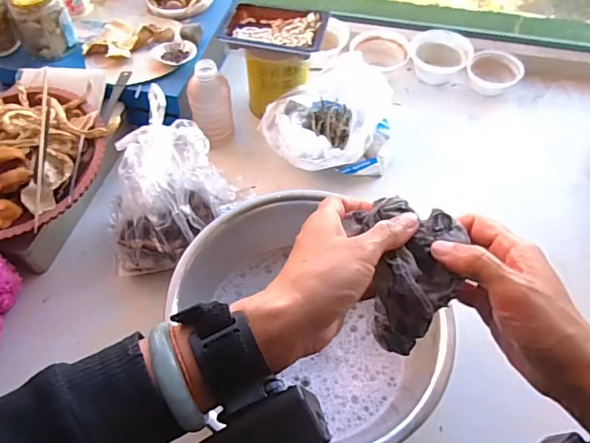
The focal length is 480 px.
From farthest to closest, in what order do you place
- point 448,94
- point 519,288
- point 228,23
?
point 448,94 → point 228,23 → point 519,288

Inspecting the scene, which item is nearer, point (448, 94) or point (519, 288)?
point (519, 288)

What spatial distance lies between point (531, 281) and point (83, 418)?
0.866 ft

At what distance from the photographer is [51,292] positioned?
61.9 centimetres

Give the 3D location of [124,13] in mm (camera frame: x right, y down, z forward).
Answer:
(-316, -385, 839)

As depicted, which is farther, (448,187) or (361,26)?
(361,26)

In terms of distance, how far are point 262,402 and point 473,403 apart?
36.7 centimetres

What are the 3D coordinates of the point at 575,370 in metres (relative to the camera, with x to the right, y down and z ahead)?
(0.156, 0.083, 0.289)

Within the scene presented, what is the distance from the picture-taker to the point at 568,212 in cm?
71.7

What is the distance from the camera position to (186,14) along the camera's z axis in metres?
0.78

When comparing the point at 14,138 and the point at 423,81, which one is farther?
the point at 423,81

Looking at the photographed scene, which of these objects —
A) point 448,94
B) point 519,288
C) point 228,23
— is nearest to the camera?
point 519,288

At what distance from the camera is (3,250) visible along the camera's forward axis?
0.56 meters

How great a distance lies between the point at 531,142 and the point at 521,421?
0.42 metres

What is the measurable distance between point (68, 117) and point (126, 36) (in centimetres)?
19.4

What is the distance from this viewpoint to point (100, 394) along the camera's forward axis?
25.2 cm

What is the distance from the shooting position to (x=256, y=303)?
0.918 feet

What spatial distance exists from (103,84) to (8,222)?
254 mm

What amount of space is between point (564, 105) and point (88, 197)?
762mm

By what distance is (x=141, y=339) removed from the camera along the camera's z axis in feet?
0.91

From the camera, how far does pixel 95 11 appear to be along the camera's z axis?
2.692 ft

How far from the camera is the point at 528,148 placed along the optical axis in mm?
767

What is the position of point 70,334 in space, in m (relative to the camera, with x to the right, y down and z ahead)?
(-0.297, 0.149, 0.616)
